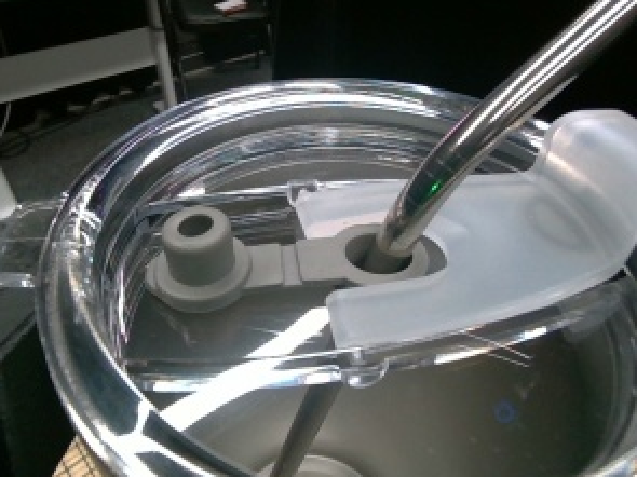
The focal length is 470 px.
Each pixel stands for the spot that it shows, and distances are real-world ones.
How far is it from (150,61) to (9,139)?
26.30 inches

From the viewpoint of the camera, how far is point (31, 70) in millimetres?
1662

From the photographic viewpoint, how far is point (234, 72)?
8.257ft

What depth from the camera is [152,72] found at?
2.281 meters

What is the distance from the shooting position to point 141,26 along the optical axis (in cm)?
188.9

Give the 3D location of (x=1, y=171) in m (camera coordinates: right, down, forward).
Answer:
(-1.169, -0.247, 1.671)

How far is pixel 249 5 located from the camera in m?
2.010

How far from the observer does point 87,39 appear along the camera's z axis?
5.752 feet

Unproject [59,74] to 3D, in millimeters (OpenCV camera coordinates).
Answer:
(-988, -626, 1736)

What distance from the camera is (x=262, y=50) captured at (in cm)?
268.7

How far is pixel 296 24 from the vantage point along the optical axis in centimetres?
144.7

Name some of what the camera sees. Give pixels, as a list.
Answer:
- metal straw (517, 93)
